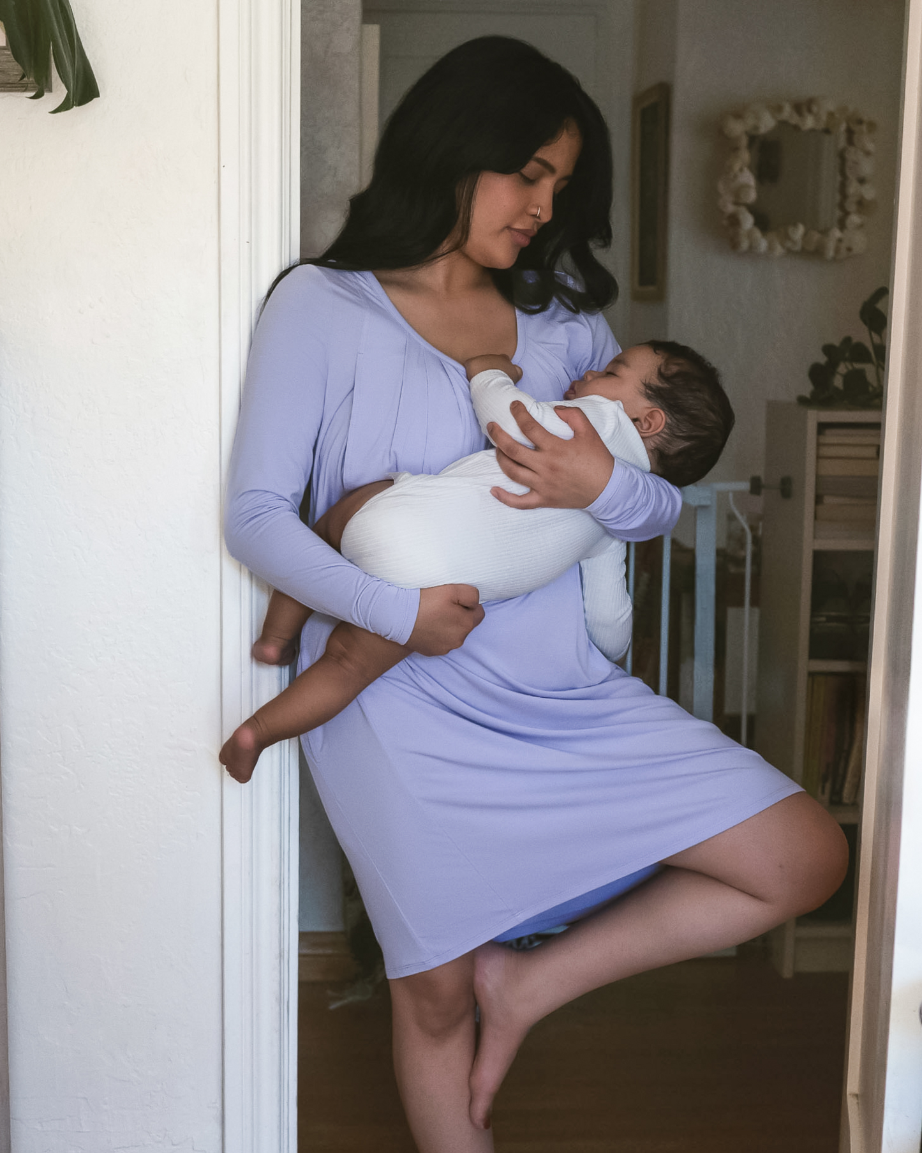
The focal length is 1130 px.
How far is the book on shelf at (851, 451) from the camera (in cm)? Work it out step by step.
Edge pixels: (817, 450), (878, 452)
True size ≈ 15.0 cm
Size in pixels = sqrt((878 - 817)^2 + (452 - 450)^2) = 61 px
Distance = focal length * true size / size in pixels = 1130 * 15.0 / 61 = 277.9 cm
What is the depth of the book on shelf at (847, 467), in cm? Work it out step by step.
Edge pixels: (817, 466), (878, 468)
True size ≈ 14.9 cm
Size in pixels = sqrt((878 - 817)^2 + (468 - 466)^2) = 61 px
Distance = focal length * true size / size in pixels = 1130 * 14.9 / 61 = 276.0 cm
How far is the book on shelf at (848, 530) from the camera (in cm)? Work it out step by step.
Edge pixels: (814, 529), (874, 530)
True size ≈ 14.9 cm
Size in pixels = sqrt((874 - 814)^2 + (530 - 529)^2) = 60 px
Distance = focal length * true size / size in pixels = 1130 * 14.9 / 60 = 280.6 cm
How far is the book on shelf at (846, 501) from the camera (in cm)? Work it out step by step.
Edge pixels: (815, 502), (876, 502)
True size ≈ 15.1 cm
Size in pixels = 876 - 815 = 61 px
Distance = focal length * true size / size in pixels = 1130 * 15.1 / 61 = 279.7 cm
